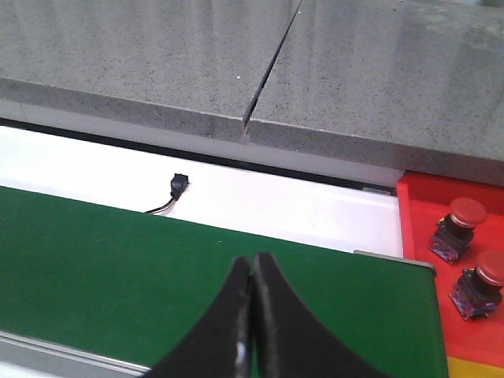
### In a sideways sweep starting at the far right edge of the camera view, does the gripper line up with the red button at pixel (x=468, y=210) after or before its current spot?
Before.

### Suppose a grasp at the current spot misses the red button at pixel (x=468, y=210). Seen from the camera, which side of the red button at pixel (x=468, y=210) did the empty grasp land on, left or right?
Left.

